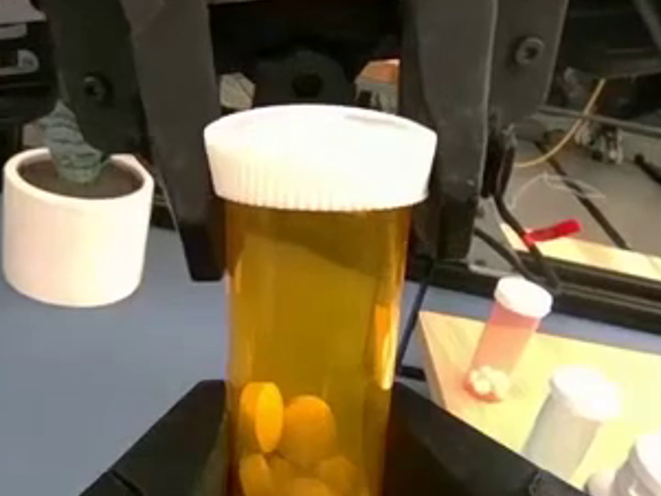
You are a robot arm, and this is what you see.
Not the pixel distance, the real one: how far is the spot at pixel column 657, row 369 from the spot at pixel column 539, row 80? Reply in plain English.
~0.362 m
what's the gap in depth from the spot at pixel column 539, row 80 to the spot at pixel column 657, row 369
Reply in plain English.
It's 0.308 m farther away.
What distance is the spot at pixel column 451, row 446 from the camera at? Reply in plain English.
It's roughly 0.083 m from the lens.
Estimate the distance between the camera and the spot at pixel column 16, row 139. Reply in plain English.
Maybe 0.548 m.
